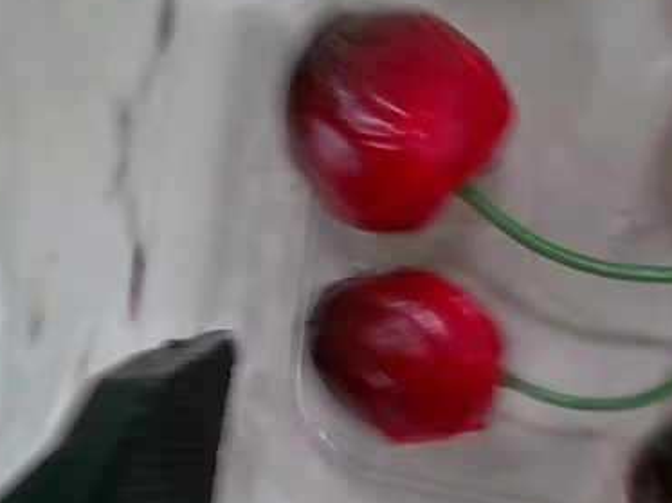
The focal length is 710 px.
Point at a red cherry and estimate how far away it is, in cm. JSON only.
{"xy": [399, 103], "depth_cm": 8.7}
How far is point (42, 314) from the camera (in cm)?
12.2
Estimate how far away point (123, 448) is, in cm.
6.9
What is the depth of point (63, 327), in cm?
12.2
